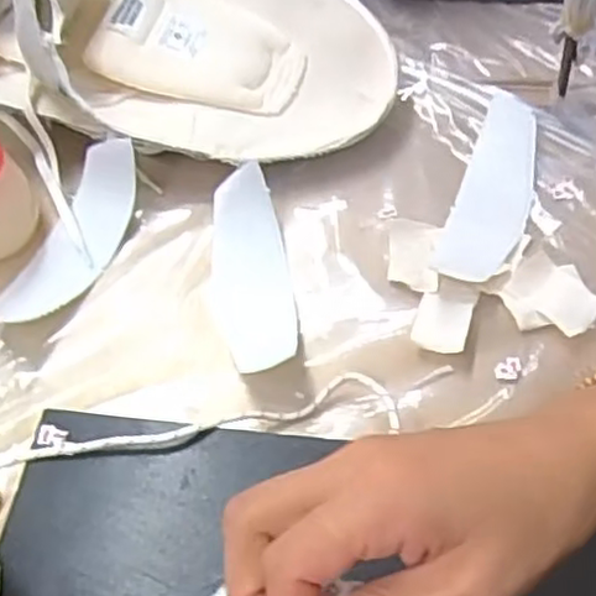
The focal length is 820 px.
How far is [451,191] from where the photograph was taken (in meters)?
0.54

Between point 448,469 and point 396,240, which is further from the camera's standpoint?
point 396,240

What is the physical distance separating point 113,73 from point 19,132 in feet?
0.26

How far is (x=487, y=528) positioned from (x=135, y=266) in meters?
0.34

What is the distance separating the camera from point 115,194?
0.53 m

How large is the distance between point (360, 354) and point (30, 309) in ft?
0.64

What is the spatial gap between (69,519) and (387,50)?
1.208 ft

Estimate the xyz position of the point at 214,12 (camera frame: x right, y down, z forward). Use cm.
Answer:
(-5.5, -18.6, 59.1)

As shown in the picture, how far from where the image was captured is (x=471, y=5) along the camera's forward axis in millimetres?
633

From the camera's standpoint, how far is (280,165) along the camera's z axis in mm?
543

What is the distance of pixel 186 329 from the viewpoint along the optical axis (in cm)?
48.9

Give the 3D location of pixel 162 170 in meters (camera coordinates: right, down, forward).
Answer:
(-0.087, -0.079, 0.557)

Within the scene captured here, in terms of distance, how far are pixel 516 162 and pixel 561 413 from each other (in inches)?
12.00

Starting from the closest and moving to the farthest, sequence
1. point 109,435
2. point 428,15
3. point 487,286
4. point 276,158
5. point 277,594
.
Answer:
point 277,594, point 109,435, point 487,286, point 276,158, point 428,15

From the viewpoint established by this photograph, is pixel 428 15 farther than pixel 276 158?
Yes

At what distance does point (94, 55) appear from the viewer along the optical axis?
56.9cm

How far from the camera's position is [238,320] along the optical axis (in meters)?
0.48

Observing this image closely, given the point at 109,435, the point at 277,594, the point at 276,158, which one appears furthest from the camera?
the point at 276,158

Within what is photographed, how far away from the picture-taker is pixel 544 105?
0.56m

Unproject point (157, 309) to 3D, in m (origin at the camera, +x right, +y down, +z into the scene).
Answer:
(-0.084, 0.010, 0.504)

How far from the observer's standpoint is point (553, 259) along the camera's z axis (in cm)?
49.1

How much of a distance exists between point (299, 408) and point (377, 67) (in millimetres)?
253

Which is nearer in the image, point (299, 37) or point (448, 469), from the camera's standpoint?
point (448, 469)
